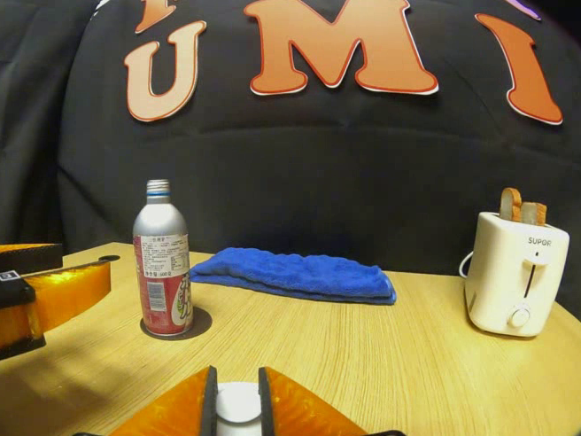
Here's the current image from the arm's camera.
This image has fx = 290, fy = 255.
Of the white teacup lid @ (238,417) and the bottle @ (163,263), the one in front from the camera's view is the white teacup lid.
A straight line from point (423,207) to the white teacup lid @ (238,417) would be 20.5 inches long.
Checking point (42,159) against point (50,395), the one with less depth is point (50,395).
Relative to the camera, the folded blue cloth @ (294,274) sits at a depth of 19.2 inches.
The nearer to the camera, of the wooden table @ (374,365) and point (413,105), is the wooden table @ (374,365).
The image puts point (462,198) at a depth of 18.7 inches.
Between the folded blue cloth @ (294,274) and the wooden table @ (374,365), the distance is 10.0 inches.
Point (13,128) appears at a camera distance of 21.1 inches.
